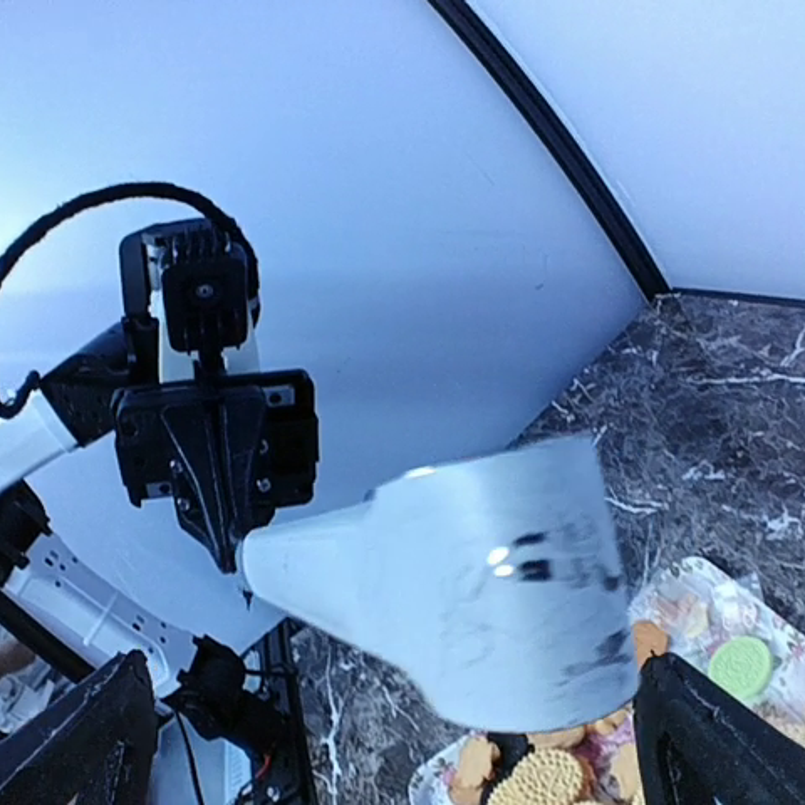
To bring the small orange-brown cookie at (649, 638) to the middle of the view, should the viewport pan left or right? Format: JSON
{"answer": "right"}
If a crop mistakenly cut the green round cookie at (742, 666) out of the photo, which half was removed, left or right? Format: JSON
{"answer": "right"}
